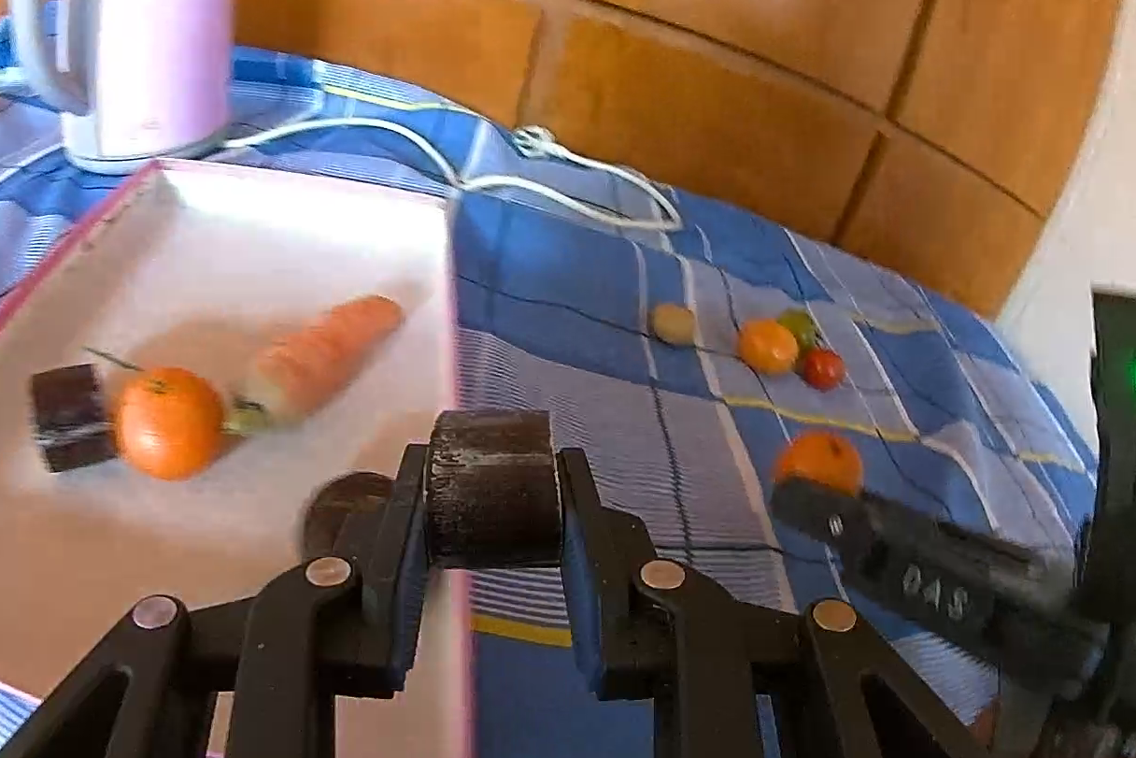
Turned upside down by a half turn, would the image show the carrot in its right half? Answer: yes
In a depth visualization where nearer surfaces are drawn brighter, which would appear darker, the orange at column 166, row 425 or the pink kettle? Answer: the pink kettle
